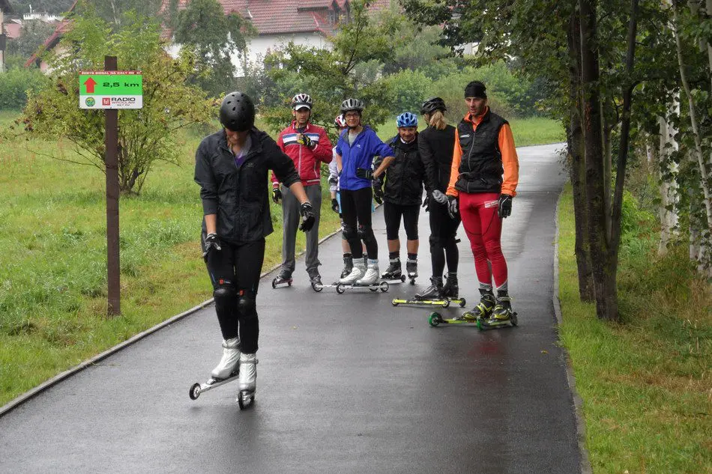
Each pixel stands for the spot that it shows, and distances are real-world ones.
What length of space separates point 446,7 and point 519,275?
1312cm

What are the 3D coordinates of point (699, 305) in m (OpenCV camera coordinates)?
(3.27, 0.66, 10.41)

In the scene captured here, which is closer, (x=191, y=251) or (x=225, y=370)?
(x=225, y=370)

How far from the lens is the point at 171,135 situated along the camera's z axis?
23.4 metres

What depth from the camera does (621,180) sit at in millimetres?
9805

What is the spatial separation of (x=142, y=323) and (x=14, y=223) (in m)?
8.88

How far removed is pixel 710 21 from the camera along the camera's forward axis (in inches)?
289

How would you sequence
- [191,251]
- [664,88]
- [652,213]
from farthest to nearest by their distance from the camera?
1. [652,213]
2. [191,251]
3. [664,88]

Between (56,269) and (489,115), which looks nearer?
(489,115)

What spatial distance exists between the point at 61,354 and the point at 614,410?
15.0 feet

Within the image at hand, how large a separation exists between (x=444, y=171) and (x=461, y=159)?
117 centimetres

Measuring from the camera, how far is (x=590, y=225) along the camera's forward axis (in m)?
10.0

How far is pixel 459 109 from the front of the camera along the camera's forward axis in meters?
52.5

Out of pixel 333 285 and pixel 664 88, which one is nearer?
pixel 664 88

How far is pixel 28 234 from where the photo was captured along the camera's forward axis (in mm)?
16984

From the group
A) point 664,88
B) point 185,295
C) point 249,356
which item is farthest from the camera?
point 185,295

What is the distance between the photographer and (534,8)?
9586mm

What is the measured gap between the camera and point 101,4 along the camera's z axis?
204ft

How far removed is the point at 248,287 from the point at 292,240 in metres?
5.20

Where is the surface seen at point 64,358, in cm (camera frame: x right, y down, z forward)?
(-235, 98, 883)

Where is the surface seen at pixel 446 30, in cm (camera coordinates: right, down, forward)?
(230, -527, 2788)

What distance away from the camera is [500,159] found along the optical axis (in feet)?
32.0

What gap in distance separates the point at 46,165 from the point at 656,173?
20.0 meters
